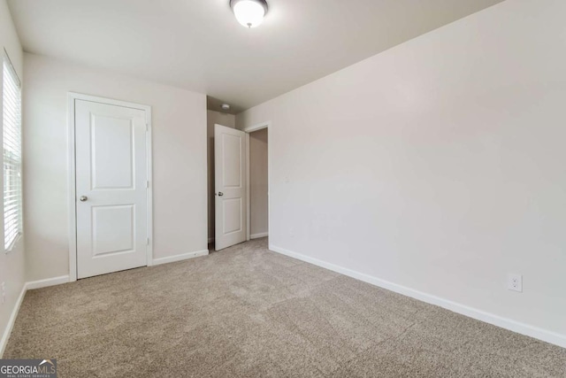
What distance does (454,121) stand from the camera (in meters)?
2.10

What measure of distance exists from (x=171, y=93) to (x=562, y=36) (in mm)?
3766

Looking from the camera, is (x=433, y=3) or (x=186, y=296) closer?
(x=433, y=3)

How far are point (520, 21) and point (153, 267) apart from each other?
420cm

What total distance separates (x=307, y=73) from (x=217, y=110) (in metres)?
2.05

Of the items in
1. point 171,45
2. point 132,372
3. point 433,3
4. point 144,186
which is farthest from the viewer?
point 144,186

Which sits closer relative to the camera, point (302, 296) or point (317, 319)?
point (317, 319)

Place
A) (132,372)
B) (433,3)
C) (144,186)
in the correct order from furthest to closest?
(144,186) > (433,3) > (132,372)

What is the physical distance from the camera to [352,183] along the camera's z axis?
2.88 m

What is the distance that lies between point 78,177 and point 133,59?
1401mm

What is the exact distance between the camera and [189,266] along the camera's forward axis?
10.8ft

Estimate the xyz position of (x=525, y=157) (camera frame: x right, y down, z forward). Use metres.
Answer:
(1.69, -0.22, 1.79)

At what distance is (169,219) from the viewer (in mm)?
3461

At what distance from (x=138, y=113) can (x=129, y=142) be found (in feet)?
1.22

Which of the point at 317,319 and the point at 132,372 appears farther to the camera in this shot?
the point at 317,319

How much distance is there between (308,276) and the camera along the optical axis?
9.54ft

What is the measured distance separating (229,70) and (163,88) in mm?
1059

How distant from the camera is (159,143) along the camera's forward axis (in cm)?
335

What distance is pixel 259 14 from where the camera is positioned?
72.8 inches

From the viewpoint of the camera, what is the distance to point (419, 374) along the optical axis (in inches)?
56.7

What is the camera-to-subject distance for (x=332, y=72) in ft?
9.87

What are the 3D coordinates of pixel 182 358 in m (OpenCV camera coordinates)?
(-0.61, 1.03, 1.57)

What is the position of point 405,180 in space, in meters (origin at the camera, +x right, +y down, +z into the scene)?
(1.16, -0.08, 2.42)
